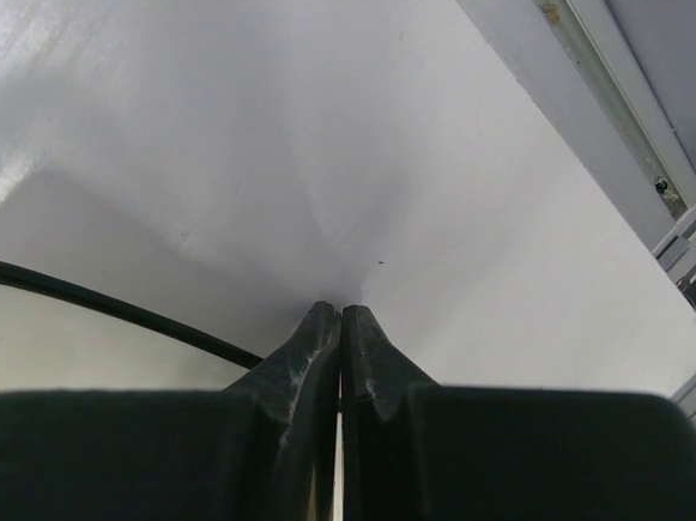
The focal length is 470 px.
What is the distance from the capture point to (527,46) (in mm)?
156

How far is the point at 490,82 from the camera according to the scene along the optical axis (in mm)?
139

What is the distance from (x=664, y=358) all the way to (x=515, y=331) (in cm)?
13.0

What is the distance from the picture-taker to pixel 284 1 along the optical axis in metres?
0.108

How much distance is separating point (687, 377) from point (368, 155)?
27.1 cm

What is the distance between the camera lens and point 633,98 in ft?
0.598

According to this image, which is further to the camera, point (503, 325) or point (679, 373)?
point (679, 373)

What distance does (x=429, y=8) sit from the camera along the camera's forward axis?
123 mm

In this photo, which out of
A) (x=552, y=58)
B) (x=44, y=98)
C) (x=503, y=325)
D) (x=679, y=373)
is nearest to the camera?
(x=44, y=98)

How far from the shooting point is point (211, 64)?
4.26 inches

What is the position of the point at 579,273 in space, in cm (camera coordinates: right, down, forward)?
(9.8, 0.6, 19.8)

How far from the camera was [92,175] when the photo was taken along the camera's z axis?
109 millimetres

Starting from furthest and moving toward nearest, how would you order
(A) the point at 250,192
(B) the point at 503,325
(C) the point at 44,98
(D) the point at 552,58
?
(B) the point at 503,325
(D) the point at 552,58
(A) the point at 250,192
(C) the point at 44,98

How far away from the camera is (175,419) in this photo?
0.107 ft

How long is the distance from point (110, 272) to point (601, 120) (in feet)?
0.597

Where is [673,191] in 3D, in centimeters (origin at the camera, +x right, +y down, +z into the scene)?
(15.4, -3.3, 22.0)

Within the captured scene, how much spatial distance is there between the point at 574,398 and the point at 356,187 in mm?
108

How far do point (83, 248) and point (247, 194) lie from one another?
0.042 metres

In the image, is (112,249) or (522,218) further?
(522,218)

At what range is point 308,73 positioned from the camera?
118 millimetres

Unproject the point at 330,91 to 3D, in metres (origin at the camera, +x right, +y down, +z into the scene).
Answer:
(-0.005, -0.044, 0.122)

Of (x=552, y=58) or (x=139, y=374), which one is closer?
(x=139, y=374)

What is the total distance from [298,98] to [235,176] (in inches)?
1.01
